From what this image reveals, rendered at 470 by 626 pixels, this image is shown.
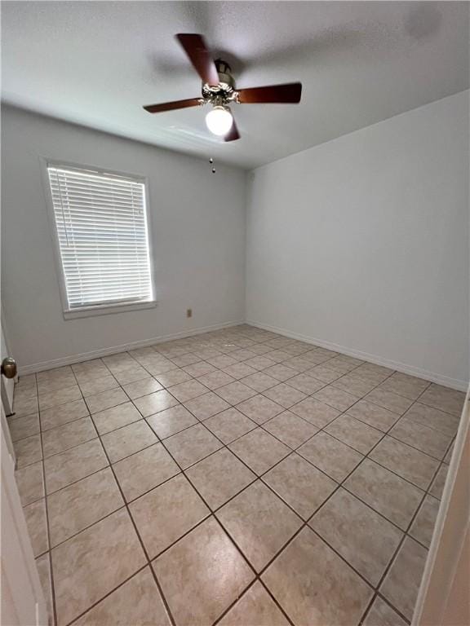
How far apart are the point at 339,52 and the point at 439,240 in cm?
170

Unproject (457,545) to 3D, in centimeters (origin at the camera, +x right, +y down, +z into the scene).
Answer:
(52, 54, 58)

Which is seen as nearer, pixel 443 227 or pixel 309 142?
pixel 443 227

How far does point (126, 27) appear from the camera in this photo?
1.44 meters

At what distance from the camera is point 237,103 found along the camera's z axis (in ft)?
6.27

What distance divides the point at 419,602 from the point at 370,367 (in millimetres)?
2243

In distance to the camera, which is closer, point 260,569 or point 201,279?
point 260,569

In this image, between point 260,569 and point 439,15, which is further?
point 439,15

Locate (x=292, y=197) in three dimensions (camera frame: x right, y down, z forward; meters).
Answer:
(0.78, -1.57, 3.40)

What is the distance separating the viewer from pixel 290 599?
0.93m

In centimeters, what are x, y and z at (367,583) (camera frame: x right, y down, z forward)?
(52, 106, 98)

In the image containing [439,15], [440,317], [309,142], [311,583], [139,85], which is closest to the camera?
[311,583]

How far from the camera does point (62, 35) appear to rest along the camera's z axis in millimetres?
1482

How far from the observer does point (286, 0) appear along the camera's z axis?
4.22 ft

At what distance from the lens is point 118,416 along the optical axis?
1.97m

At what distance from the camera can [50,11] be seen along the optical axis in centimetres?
134

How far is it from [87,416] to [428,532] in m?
2.22

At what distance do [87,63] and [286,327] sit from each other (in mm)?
3366

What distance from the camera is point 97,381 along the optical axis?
2.50 m

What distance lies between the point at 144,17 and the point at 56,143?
1.69 meters

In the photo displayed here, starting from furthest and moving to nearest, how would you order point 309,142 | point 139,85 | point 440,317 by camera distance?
point 309,142, point 440,317, point 139,85

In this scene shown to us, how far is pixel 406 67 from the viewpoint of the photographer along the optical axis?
1.73 m

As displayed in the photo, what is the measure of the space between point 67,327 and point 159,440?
1890 millimetres
